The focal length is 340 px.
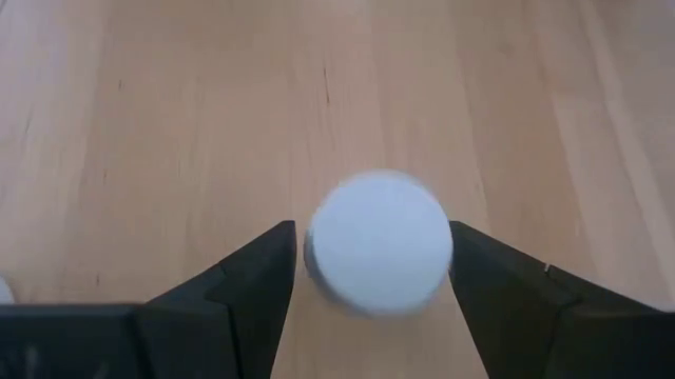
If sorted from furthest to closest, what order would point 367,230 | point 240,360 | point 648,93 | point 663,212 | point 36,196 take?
1. point 648,93
2. point 663,212
3. point 36,196
4. point 367,230
5. point 240,360

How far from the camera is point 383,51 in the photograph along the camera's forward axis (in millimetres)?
185

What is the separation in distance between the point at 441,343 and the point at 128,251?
0.454ft

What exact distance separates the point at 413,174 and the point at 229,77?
0.10 meters

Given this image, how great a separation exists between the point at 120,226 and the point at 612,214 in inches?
9.06

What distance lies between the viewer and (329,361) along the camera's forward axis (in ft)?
0.45

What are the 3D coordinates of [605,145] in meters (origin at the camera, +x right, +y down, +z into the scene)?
(0.142, -0.023, 0.178)

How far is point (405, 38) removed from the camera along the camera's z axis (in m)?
0.19

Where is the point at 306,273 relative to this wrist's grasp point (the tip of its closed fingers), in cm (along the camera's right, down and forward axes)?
(-2.3, 1.7, 3.9)

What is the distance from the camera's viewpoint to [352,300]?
0.272 feet

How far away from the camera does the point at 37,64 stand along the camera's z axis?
0.549 feet

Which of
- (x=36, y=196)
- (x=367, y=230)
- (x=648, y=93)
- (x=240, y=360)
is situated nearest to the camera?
(x=240, y=360)

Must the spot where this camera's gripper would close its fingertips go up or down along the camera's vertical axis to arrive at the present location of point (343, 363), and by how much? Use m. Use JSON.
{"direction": "down", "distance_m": 0.052}

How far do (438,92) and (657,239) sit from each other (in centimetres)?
12.8

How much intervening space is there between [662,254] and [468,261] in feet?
0.47

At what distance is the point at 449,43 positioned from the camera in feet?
0.62

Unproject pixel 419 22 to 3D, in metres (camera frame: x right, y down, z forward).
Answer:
(0.047, -0.095, 0.192)

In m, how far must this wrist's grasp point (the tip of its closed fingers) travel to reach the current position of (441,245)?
0.03

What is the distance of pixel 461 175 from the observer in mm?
167

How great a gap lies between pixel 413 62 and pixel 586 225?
0.12m

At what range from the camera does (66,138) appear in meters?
0.16

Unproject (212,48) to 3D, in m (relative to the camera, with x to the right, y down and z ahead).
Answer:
(-0.064, -0.074, 0.177)

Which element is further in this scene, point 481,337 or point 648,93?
point 648,93

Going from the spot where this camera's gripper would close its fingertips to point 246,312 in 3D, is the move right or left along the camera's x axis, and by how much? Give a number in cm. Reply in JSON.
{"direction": "left", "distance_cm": 2.8}

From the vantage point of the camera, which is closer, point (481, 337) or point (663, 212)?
point (481, 337)

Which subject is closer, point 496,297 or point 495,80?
point 496,297

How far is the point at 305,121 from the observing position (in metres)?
0.17
